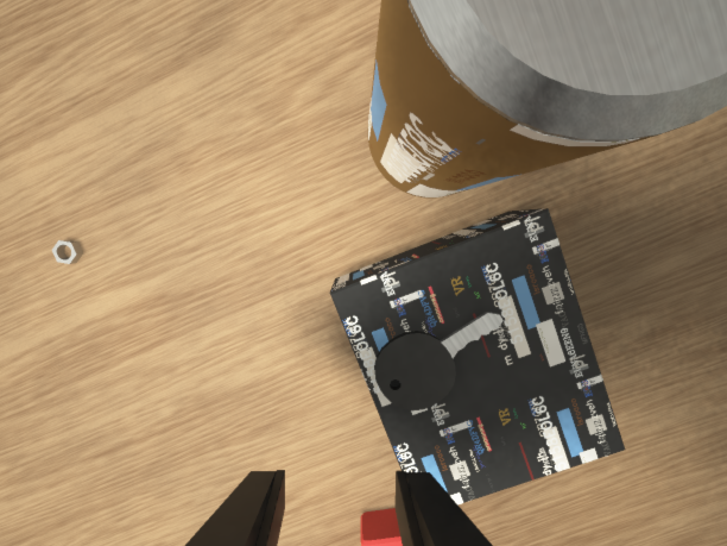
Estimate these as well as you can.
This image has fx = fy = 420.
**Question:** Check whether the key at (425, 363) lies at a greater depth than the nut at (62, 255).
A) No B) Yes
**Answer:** A

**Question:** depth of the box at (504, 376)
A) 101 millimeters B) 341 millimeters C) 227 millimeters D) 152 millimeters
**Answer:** D

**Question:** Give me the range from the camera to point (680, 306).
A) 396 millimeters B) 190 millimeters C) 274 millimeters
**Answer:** B

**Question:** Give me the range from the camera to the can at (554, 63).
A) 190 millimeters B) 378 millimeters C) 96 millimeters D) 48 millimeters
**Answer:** D

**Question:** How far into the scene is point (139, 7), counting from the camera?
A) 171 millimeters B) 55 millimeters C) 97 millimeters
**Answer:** A

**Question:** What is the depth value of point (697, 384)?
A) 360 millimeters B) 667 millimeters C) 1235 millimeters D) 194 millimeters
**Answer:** D

